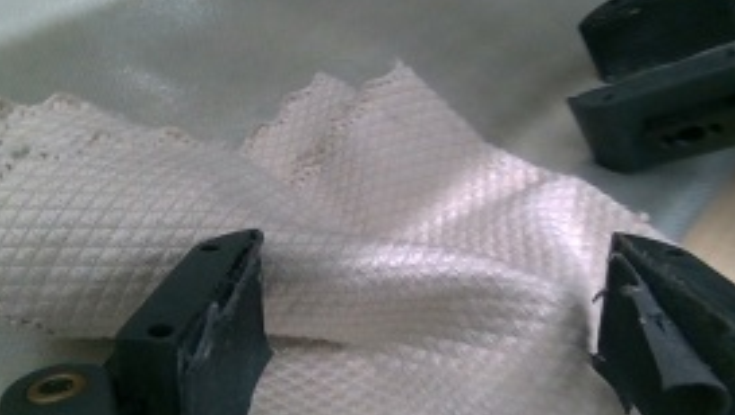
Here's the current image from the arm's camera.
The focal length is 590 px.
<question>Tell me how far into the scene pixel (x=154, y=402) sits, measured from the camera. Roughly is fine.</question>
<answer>7 centimetres</answer>
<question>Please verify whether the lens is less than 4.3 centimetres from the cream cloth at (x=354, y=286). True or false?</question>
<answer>False</answer>
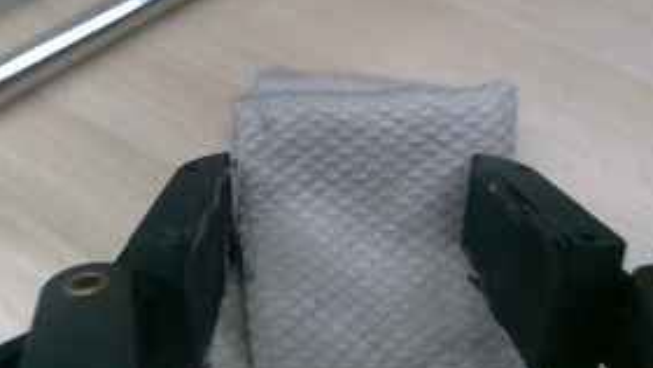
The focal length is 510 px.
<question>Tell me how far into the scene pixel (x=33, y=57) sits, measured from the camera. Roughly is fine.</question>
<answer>14 centimetres</answer>
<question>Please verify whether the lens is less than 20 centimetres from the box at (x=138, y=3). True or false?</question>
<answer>True</answer>
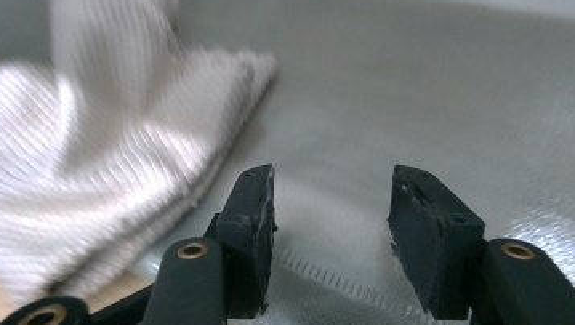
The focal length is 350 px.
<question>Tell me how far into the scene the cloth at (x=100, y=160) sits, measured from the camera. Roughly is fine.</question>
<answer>14 centimetres</answer>
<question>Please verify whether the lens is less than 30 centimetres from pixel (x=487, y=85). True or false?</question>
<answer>True</answer>
